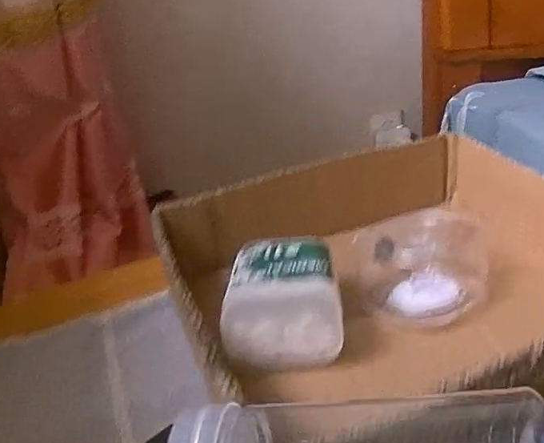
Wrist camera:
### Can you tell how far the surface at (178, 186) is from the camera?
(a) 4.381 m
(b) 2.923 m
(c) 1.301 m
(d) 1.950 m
c

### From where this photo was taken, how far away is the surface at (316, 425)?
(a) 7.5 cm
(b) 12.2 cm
b

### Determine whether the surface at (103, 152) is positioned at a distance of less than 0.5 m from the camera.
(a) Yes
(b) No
b

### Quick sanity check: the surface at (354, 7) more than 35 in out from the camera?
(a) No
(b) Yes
b

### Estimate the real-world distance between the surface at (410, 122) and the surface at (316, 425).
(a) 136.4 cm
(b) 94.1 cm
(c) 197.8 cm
a

